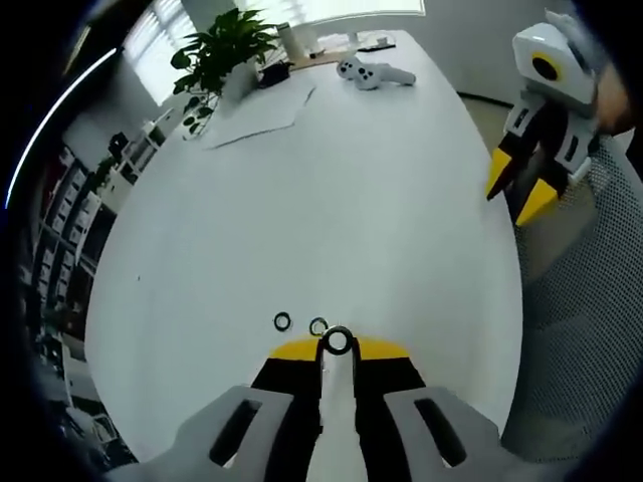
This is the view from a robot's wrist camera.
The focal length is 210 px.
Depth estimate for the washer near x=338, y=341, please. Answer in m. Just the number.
0.17
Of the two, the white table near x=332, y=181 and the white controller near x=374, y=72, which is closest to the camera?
white table
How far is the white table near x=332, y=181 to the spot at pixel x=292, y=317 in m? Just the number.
0.17
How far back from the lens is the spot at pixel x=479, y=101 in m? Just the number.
1.35
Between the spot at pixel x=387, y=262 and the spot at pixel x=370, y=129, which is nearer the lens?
spot at pixel x=387, y=262
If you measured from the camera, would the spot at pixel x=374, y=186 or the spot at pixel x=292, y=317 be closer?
spot at pixel x=292, y=317
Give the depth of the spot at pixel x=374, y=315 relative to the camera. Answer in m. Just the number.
0.17
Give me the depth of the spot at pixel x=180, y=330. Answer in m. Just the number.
0.21
